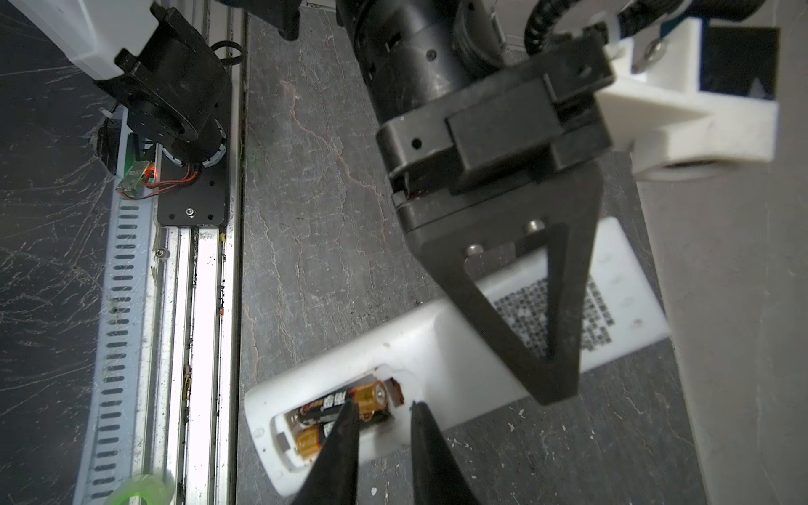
Operator: What's the approach distance from the fingertips to the battery at x=368, y=395? Answer in m. Round it.
Robot: 0.02
